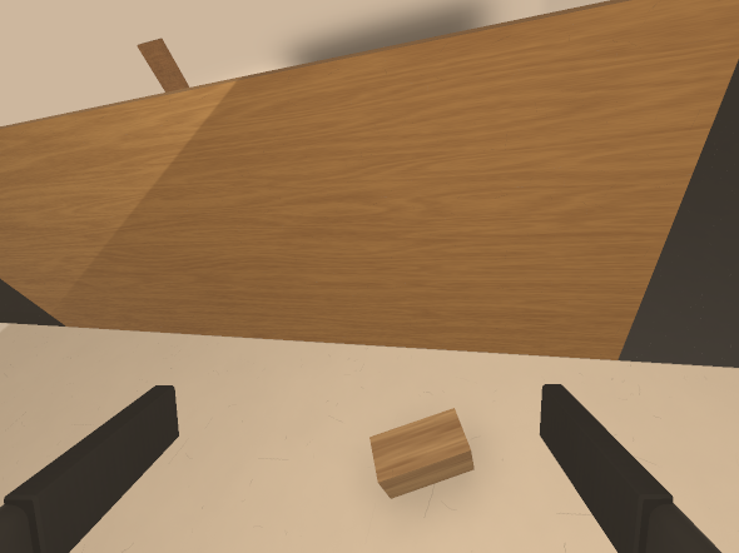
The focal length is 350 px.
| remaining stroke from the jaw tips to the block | 15.8cm |
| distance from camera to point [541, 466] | 29.5cm |
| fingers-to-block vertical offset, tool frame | 13.3cm down |
